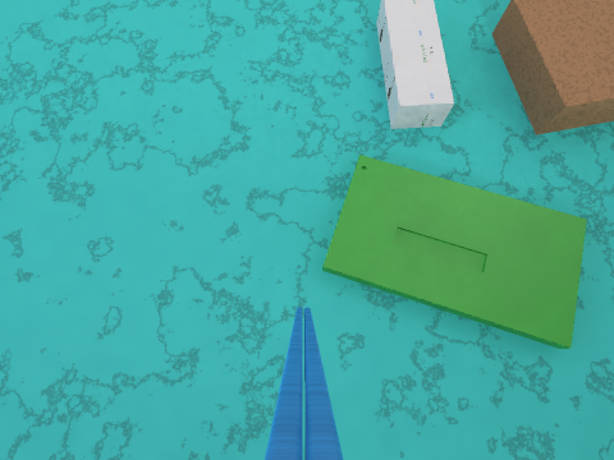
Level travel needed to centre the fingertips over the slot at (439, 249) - 14 cm
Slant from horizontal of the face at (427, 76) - 0 degrees
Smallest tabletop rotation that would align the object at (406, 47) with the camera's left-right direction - 87 degrees
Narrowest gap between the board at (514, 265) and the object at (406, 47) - 5 cm
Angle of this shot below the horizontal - 72 degrees
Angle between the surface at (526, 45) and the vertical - 0 degrees
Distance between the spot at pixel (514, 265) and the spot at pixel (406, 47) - 23 cm
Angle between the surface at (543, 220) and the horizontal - 0 degrees
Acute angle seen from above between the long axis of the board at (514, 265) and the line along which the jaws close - 19 degrees
